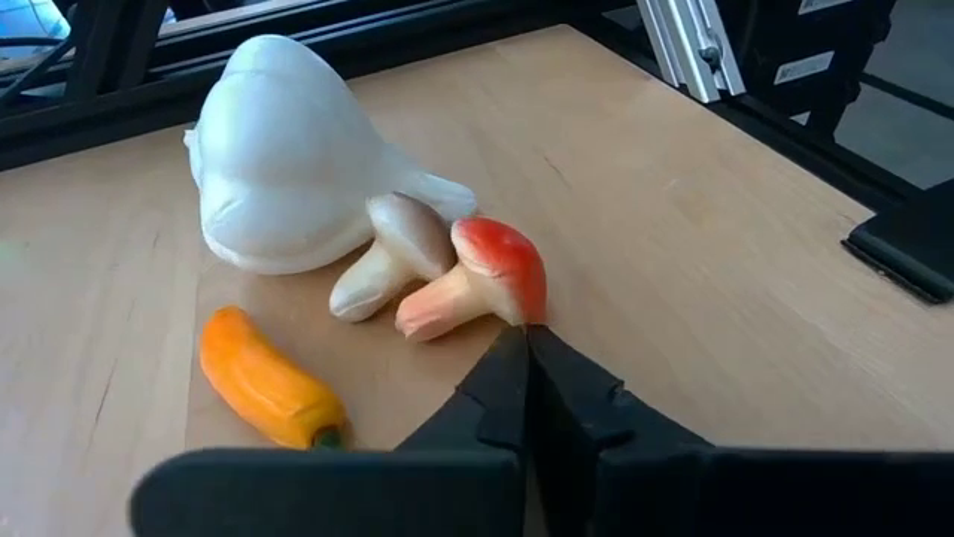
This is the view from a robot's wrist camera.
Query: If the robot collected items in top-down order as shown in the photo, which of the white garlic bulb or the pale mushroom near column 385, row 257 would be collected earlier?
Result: the white garlic bulb
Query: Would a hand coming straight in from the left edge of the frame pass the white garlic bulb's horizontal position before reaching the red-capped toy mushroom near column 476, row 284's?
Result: yes
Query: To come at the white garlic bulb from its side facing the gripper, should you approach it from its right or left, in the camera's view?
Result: right
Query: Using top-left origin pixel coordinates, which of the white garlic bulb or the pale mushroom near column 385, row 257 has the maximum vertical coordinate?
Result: the pale mushroom
